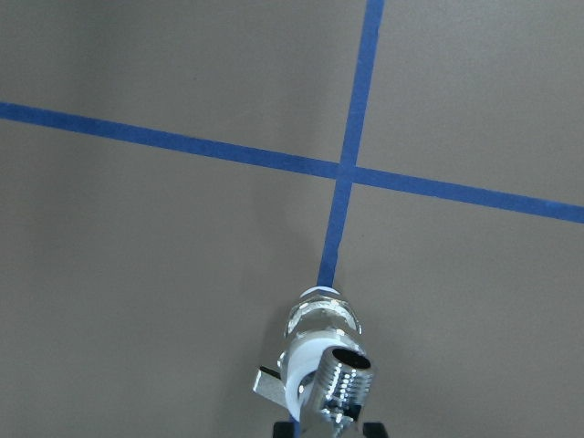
Need depth of the spot at pixel (560, 88) from the camera. Roughly is fine.
The distance between the lens and the spot at pixel (560, 88) is 244 millimetres.
Depth estimate for the spot at pixel (222, 408), please. Roughly is fine.
The camera's distance to the spot at pixel (222, 408) comes out to 271 millimetres.
Along the viewing direction, how far away is the spot at pixel (54, 87)? Roughly is fine.
From the viewpoint of this photo, the spot at pixel (54, 87) is 249 millimetres away.
How far off is the spot at pixel (561, 142) from whoever took this picture? Roughly is fine.
The camera is separated from the spot at pixel (561, 142) by 248 millimetres.
For this image, determine the depth of the spot at pixel (464, 144). Roughly is fine.
From the viewpoint of this photo, the spot at pixel (464, 144) is 249 millimetres away.
